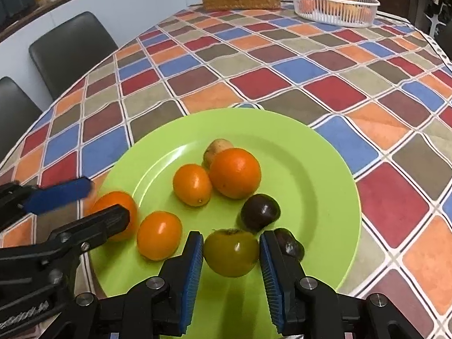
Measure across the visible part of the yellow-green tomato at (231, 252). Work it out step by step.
True size ~ 2.4 cm
Endpoints: (231, 228), (231, 277)
Size in pixels = 277 - 228 = 49 px
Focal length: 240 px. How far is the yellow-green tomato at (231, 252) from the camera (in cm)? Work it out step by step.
Distance = focal length * true size / size in pixels = 240 * 2.4 / 49 = 11.8 cm
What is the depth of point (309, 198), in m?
0.181
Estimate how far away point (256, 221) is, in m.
0.162
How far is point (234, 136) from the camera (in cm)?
23.2
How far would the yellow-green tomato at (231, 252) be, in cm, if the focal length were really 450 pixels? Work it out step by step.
Distance = focal length * true size / size in pixels = 450 * 2.4 / 49 = 22.0 cm
